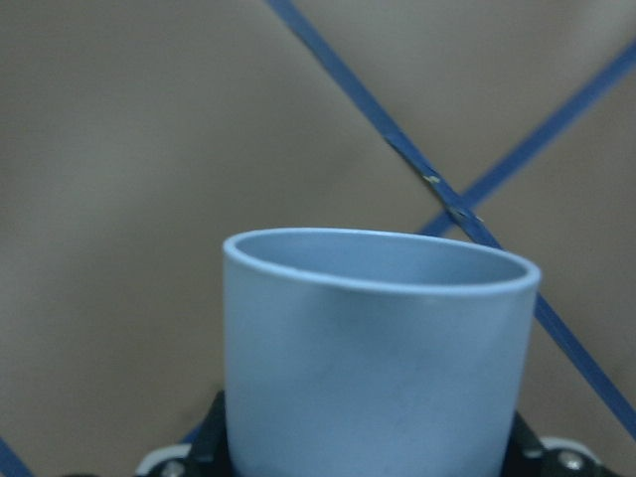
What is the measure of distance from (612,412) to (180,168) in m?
0.256

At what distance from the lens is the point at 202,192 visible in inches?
8.76

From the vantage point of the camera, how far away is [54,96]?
21.7 centimetres

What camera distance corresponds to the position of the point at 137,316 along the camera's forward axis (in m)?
0.218

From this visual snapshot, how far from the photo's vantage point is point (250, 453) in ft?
0.381

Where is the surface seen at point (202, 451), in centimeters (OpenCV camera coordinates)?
(-2.9, 5.2, 11.4)

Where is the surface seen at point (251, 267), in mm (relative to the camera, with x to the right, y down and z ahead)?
(-17, 7, 118)

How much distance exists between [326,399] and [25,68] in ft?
0.701

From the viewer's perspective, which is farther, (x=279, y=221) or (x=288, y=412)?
(x=279, y=221)

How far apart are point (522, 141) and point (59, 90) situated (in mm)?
231

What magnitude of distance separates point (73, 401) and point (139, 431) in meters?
0.033

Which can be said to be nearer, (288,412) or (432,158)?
(288,412)

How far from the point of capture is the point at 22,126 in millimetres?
215

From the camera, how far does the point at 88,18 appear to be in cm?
21.9

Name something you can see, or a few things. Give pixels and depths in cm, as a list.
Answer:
- cup (379, 348): 10.0 cm

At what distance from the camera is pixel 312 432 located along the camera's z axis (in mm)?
106

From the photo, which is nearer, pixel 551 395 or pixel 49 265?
pixel 49 265

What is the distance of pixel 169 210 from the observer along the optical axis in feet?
0.724
